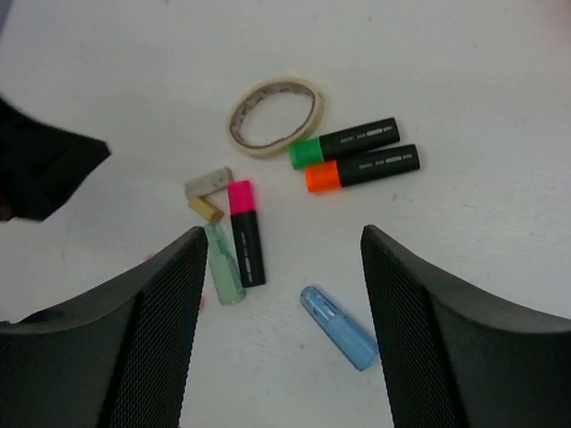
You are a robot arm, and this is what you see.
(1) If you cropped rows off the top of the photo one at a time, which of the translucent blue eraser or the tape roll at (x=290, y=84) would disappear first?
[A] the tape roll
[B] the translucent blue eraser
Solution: [A] the tape roll
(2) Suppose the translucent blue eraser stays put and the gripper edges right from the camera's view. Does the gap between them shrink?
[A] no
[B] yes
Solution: [B] yes
